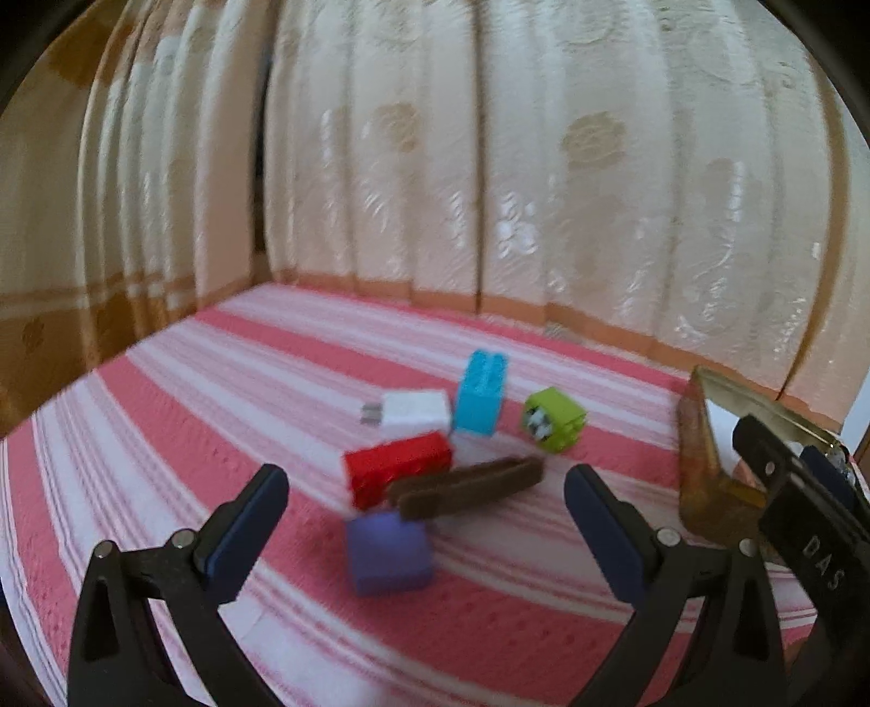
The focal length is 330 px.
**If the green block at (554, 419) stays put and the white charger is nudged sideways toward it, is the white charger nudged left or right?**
Right.

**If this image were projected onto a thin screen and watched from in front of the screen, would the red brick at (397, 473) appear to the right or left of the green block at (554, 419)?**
Left.

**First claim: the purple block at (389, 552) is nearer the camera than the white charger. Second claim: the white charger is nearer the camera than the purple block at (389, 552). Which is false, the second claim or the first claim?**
The second claim.

